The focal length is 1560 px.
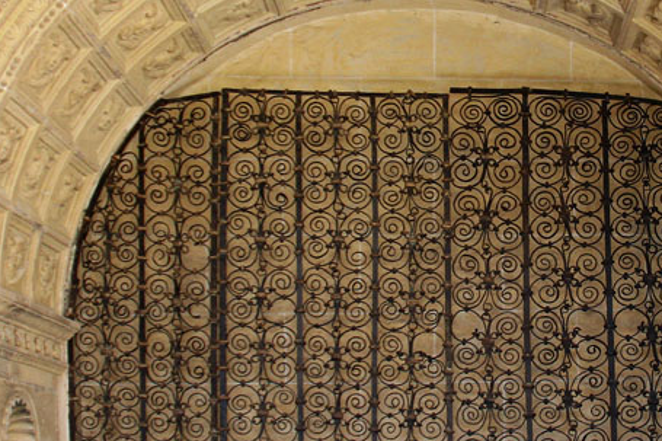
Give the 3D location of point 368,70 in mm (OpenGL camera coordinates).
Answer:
(228, 902, -9380)

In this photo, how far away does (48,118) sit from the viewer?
27.2ft

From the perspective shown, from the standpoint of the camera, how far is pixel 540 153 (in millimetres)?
9233

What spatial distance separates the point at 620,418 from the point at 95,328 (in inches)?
123

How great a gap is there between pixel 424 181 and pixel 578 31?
4.19 feet

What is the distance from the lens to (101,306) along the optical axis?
30.4 feet

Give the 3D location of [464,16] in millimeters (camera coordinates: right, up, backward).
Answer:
(811, 1233, -9407)

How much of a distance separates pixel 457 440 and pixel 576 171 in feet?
5.70

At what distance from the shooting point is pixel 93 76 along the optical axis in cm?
860

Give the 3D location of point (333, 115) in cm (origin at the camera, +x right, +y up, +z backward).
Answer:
(2, 63, -933)

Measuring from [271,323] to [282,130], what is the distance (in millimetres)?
1159

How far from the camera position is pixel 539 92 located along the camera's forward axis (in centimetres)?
927

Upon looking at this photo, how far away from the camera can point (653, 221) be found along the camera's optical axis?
359 inches

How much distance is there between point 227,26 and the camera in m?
9.14

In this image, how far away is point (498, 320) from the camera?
9123mm

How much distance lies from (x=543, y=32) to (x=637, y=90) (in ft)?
2.19

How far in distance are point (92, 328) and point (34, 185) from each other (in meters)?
1.09

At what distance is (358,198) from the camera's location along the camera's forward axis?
924 cm
